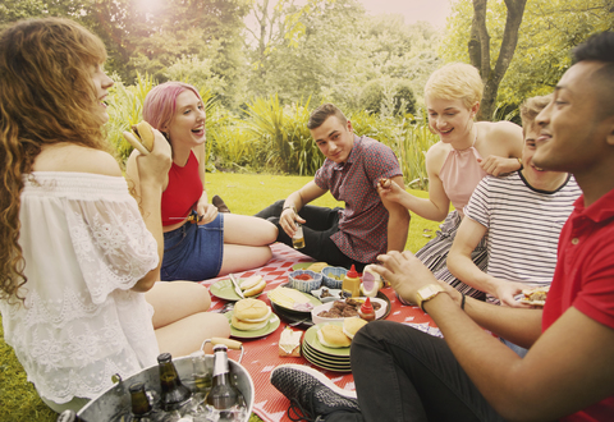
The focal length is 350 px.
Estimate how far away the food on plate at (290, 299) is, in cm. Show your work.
Endpoints: (268, 292), (314, 305)
Actual size ≈ 32.5 cm
Apparent size = √((314 - 268)² + (305 - 292)²) = 48 px
Depth = focal length × actual size / apparent size = 350 × 32.5 / 48 = 237.0 cm
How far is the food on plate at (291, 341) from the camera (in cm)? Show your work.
Endpoints: (289, 327), (289, 357)
Actual size ≈ 16.9 cm
Apparent size = 357 - 327 = 30 px
Depth = focal length × actual size / apparent size = 350 × 16.9 / 30 = 197.2 cm
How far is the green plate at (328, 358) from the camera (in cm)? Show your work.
Endpoints: (302, 354), (349, 360)
Actual size ≈ 24.6 cm
Apparent size = √((349 - 302)² + (360 - 354)²) = 47 px
Depth = focal length × actual size / apparent size = 350 × 24.6 / 47 = 183.2 cm
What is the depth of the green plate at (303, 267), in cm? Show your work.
Endpoints: (292, 265), (315, 262)
Actual size ≈ 21.8 cm
Apparent size = √((315 - 292)² + (265 - 262)²) = 23 px
Depth = focal length × actual size / apparent size = 350 × 21.8 / 23 = 331.7 cm
